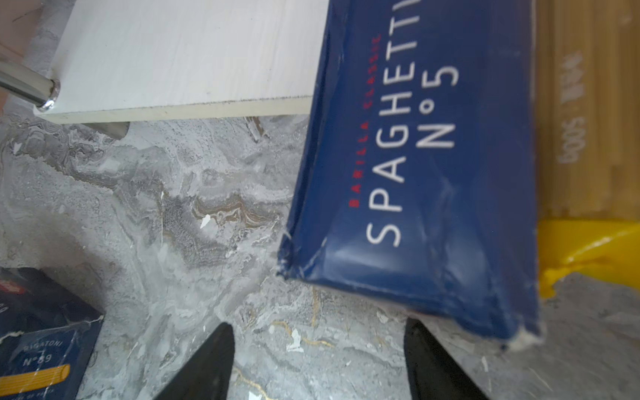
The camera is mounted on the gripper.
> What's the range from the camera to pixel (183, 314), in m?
approximately 0.201 m
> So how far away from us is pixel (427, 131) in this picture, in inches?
approximately 2.6 in
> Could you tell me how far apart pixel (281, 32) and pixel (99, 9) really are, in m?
approximately 0.217 m
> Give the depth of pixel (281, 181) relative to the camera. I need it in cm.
approximately 19.8 cm
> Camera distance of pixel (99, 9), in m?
approximately 0.226 m
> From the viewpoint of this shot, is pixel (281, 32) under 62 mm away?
no
